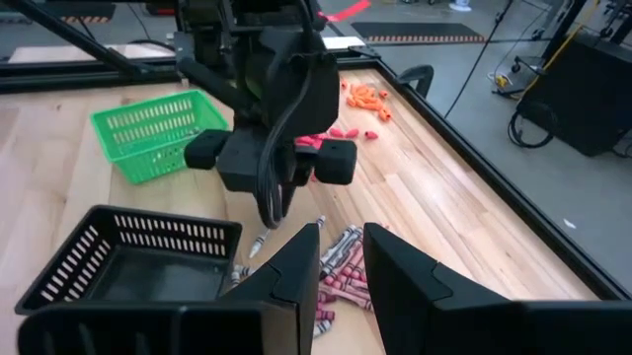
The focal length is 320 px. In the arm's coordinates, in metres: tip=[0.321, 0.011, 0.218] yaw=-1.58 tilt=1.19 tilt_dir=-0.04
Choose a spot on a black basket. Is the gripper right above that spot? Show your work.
Black basket: pixel (136, 255)
Spot straight below the gripper: below the picture
Gap right in the picture ≈ -0.186 m
Gap up in the picture ≈ 0.129 m
Picture right, in the arm's axes = (cos(yaw), sin(yaw)) = (cos(-1.58), sin(-1.58)) = (-0.009, -1.000)
Picture up, in the arm's axes = (-sin(yaw), cos(yaw)) = (1.000, -0.009)
Move = gap right × picture right + gap up × picture up = -0.186 × (-0.009, -1.000) + 0.129 × (1.000, -0.009) = (0.131, 0.185) m
Goal = tip + move = (0.321, 0.011) + (0.131, 0.185) = (0.452, 0.196) m
Length of the move = √(0.131² + 0.185²) = 0.227 m
Lined up (within 0.02 m)? 0.227 ≥ 0.02, so no
